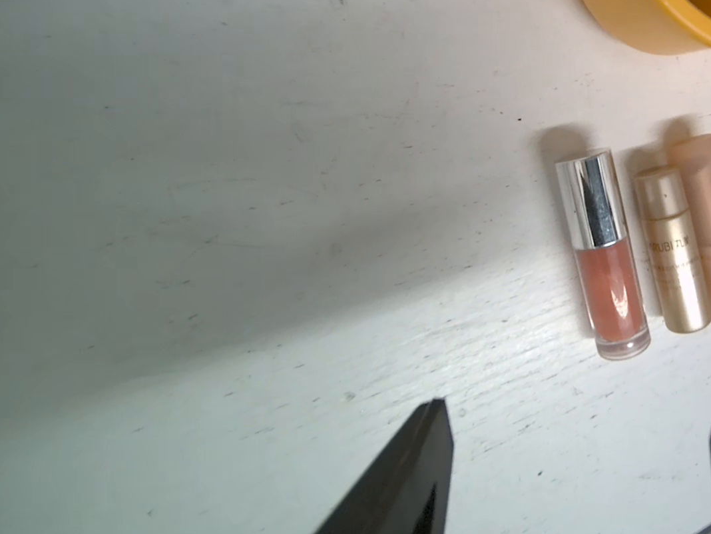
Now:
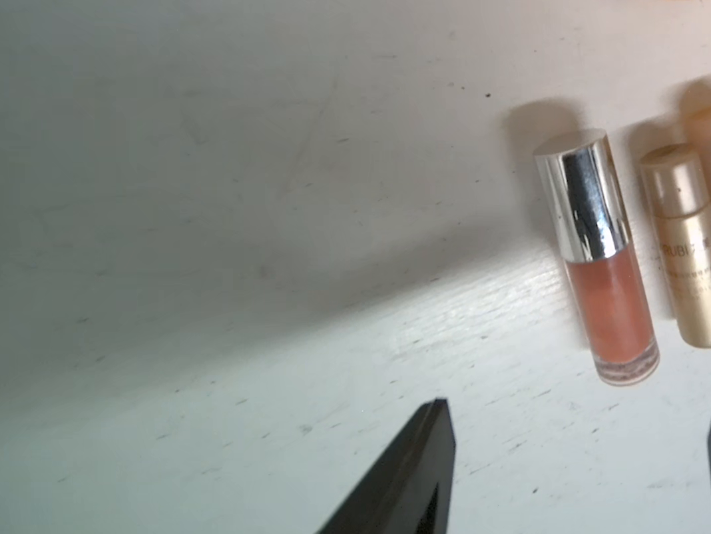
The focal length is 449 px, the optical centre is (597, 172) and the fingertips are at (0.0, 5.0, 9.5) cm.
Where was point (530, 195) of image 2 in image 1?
[548, 200]
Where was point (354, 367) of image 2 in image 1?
[396, 341]
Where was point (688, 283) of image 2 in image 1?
[672, 274]
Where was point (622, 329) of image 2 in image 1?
[620, 311]
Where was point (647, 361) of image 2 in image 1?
[640, 343]
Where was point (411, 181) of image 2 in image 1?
[457, 182]
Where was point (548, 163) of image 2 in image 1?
[565, 168]
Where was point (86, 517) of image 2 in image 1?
[151, 468]
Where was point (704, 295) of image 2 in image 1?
[684, 285]
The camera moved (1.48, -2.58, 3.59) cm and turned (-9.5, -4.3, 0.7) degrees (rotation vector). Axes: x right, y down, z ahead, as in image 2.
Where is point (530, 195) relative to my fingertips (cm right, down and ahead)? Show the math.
Match in image 1: (548, 200)
Lens distortion: small
Corrected for the turn = (548, 200) rotated by (9.5, 4.3, -0.7) degrees = (582, 126)
Parallax in y = 126 − 195 = -69 px
Pixels from centre = 126 − 172 = -46 px
Depth = (focal length × move down − pixels from centre × move ahead) ÷ parallax = (449 × (-2.58) − (-46) × 3.59) ÷ (-69) = (-1158.42 − (-165.14)) ÷ (-69) = -993.28 ÷ (-69) = 14.4 cm
Right of the camera = (x − centre x) × depth ÷ focal length = (530 − 597) × 14.4 ÷ 449 = -2.1 cm
Down from the camera = (y − centre y) × depth ÷ focal length = (195 − 172) × 14.4 ÷ 449 = 0.7 cm
Offset = (right, down, depth) − fingertips = (-2.1, 0.7, 14.4) − (0.0, 5.0, 9.5) = (-2.1, -4.3, 4.9) cm
Between the fingers? no
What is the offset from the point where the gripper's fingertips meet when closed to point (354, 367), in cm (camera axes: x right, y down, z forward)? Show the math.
Match in image 1: (396, 341)
Lens distortion: small
Corrected for the turn = (396, 341) rotated by (9.5, 4.3, -0.7) degrees = (445, 259)
Parallax in y = 259 − 367 = -108 px
Pixels from centre = 259 − 172 = 87 px
Depth = (focal length × move down − pixels from centre × move ahead) ÷ parallax = (449 × (-2.58) − 87 × 3.59) ÷ (-108) = (-1158.42 − 312.33) ÷ (-108) = -1470.75 ÷ (-108) = 13.6 cm
Right of the camera ≈ -7.4 cm
Down from the camera ≈ 5.5 cm
Offset = (right, down, depth) − fingertips = (-7.4, 5.5, 13.6) − (0.0, 5.0, 9.5) = (-7.4, 0.5, 4.1) cm
Between the fingers? no
